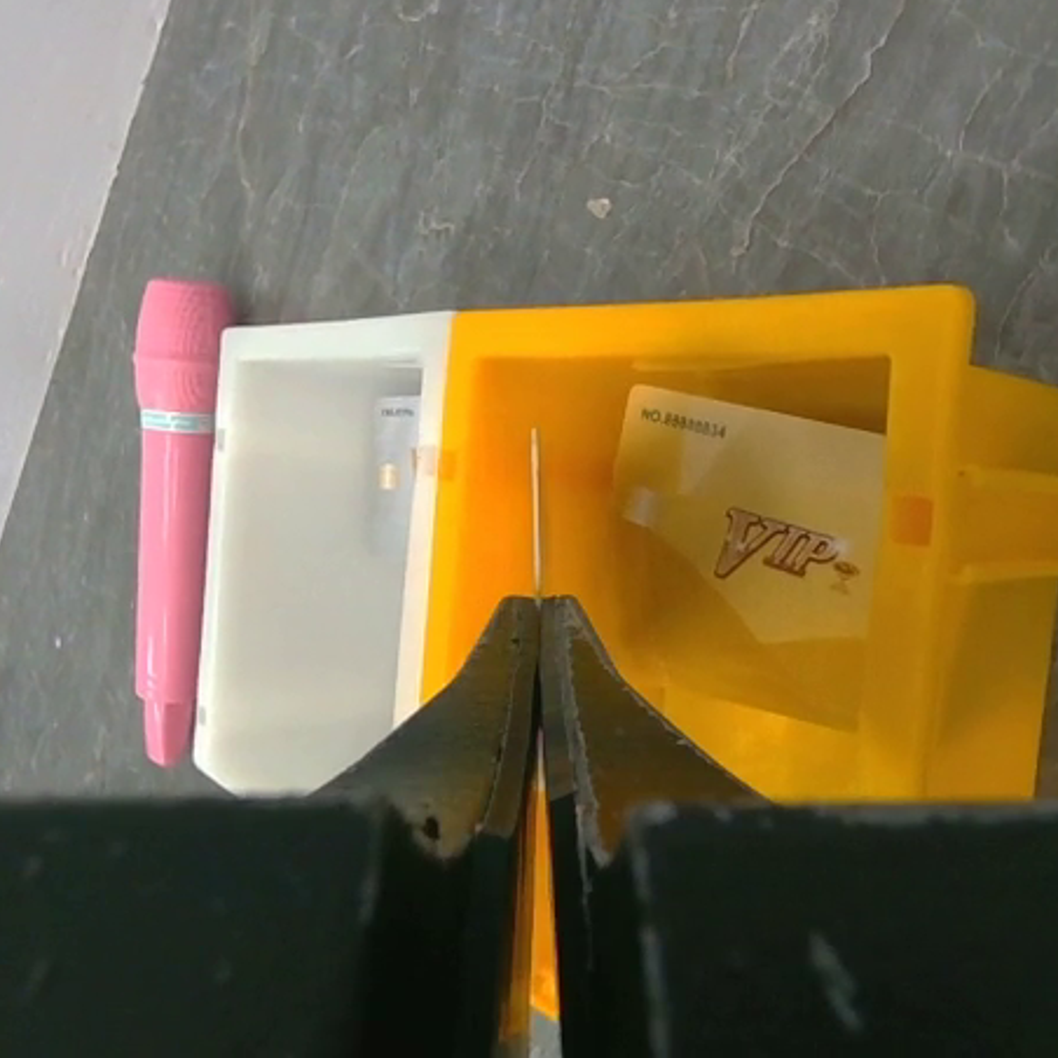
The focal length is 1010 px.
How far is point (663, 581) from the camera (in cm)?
23.1
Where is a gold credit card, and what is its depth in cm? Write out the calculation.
Position in the image: (750, 485)
Edges: (719, 696), (762, 411)
Size in the image = sqrt((762 - 719)^2 + (696 - 411)^2) = 288 px
Actual size: about 6.2 cm
Distance from the camera = focal length * actual size / size in the image = 1010 * 6.2 / 288 = 21.7 cm
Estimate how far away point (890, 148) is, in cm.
23.7
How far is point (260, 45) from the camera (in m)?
0.479
